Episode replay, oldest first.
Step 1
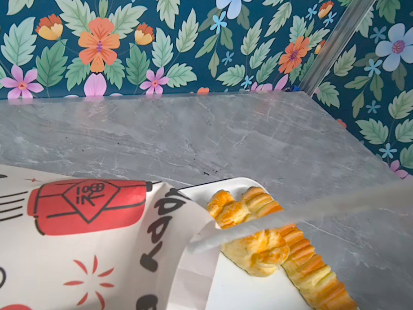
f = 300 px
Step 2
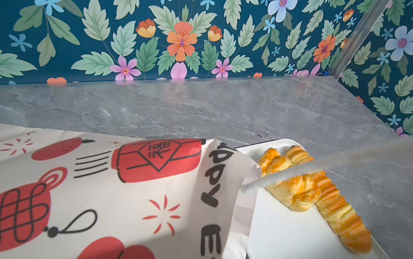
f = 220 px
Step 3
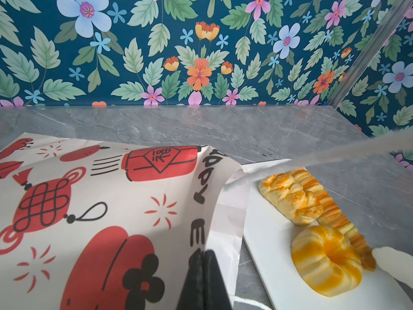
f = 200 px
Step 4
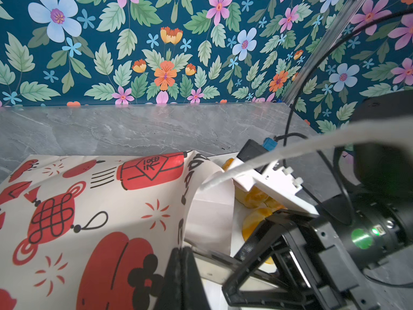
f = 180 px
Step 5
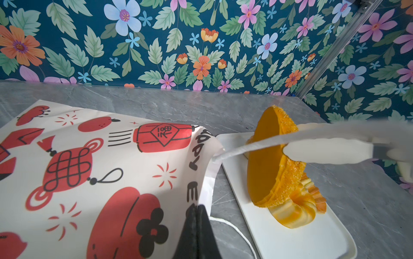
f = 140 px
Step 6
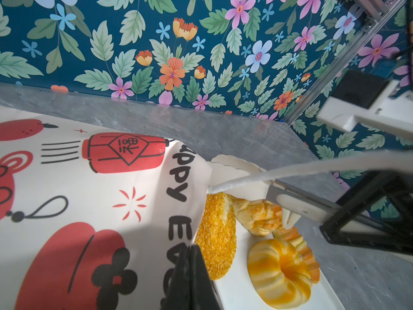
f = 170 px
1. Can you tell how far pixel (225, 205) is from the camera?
approximately 25.8 cm
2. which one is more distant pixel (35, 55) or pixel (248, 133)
pixel (248, 133)
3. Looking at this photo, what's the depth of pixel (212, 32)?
approximately 43.4 cm
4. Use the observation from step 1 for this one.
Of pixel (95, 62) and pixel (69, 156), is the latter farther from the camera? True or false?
false
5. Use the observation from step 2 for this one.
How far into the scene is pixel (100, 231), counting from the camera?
approximately 13.4 cm
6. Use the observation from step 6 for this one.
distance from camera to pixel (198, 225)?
approximately 11.2 cm
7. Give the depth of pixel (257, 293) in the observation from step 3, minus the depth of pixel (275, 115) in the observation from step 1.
-43.5 cm
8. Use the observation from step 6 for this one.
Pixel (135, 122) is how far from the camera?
approximately 38.9 cm
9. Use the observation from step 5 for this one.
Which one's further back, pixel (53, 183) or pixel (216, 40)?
pixel (216, 40)
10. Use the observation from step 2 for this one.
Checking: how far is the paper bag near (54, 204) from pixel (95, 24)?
approximately 38.1 cm
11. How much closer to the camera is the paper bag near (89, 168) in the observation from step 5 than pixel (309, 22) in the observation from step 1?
61.7 cm
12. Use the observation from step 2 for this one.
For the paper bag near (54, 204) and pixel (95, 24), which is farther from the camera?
pixel (95, 24)
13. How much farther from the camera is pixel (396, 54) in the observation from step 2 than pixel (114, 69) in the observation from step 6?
25.2 cm
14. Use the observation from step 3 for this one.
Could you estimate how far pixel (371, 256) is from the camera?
approximately 31.6 cm
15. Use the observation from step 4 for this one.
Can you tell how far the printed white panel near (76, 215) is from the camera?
approximately 15.4 cm
